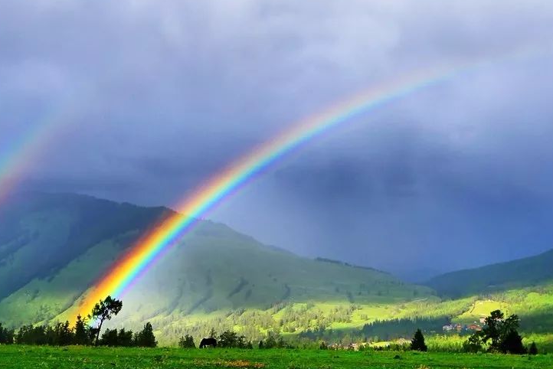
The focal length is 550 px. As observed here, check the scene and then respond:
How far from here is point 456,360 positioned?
47.4m

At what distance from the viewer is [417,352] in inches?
2256

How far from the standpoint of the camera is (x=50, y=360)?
46.8 metres

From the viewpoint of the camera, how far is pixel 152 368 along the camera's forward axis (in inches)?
1651

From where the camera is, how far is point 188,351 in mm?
59141

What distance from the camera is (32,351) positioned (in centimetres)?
5493

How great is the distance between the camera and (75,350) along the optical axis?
58521 mm

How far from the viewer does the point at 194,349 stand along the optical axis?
62.7m

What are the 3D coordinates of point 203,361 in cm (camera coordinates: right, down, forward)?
(-613, 1499, 4599)

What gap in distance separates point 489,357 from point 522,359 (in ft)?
9.68

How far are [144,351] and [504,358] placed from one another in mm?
35315

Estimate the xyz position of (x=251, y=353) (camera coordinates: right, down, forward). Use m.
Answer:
(-2.56, 17.56, 56.42)

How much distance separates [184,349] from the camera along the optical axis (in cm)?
6212

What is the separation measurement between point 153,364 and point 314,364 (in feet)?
43.1

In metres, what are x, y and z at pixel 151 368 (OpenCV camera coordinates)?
(-9.56, 14.16, 41.94)
